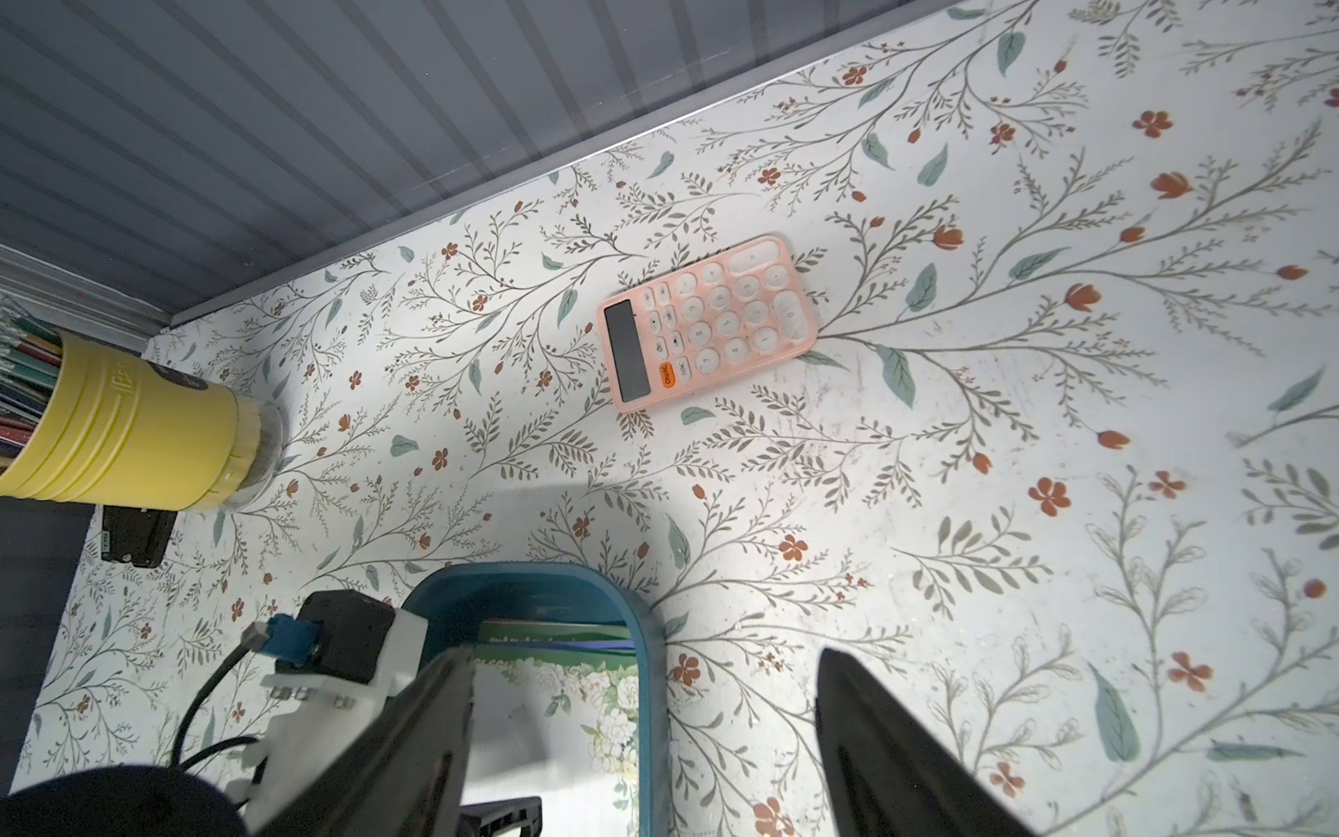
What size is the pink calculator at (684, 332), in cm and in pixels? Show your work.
Actual size ≈ 14.1 cm
Edges: (606, 363), (802, 286)
Size in pixels = √((802 - 606)² + (363 - 286)²) = 211 px
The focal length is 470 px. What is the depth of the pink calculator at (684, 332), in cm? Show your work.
Depth = focal length · actual size / size in pixels = 470 · 14.1 / 211 = 31.4 cm
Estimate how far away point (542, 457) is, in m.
0.351
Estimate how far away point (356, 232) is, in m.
0.546
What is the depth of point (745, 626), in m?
0.270
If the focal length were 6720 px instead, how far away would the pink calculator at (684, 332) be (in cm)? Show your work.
Depth = focal length · actual size / size in pixels = 6720 · 14.1 / 211 = 449.1 cm
